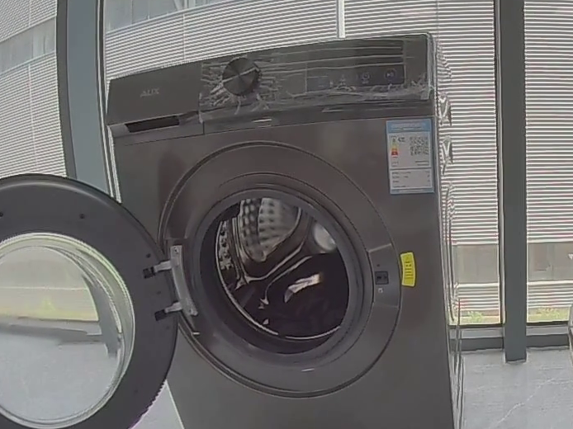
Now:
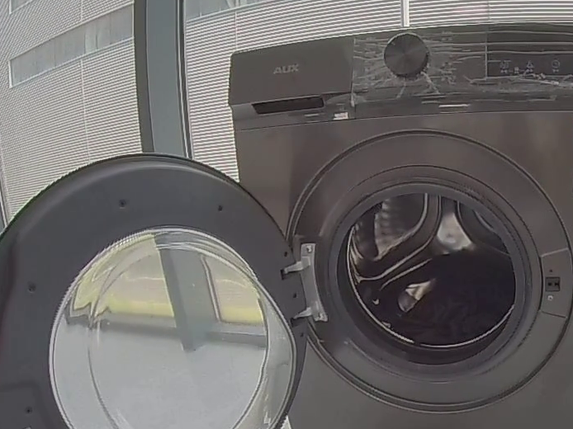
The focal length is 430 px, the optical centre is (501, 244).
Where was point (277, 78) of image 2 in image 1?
[144, 100]
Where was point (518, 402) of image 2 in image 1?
[366, 388]
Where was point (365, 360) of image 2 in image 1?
[232, 350]
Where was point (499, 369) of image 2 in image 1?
[345, 357]
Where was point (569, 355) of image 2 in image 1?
[405, 344]
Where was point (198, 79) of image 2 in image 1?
hidden
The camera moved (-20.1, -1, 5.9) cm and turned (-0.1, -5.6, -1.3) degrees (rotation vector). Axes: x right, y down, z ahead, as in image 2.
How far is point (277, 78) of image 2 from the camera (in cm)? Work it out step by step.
Same point in image 1: (144, 100)
Lens distortion: too large to triangulate
Depth by eye ~ 55.6 cm
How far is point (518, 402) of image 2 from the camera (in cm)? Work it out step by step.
Same point in image 1: (366, 388)
Lens distortion: too large to triangulate
Depth by eye ~ 68.2 cm
